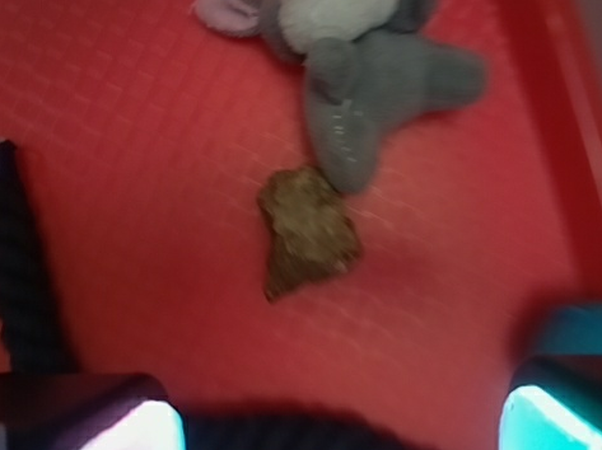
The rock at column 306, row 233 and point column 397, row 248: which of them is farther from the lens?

point column 397, row 248

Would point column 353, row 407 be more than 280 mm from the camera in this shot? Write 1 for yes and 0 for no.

0

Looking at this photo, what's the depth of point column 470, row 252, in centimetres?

14.8 cm

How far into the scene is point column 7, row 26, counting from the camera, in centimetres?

14.5 cm

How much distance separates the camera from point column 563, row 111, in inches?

5.8 in

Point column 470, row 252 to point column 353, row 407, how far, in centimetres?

7.0 cm

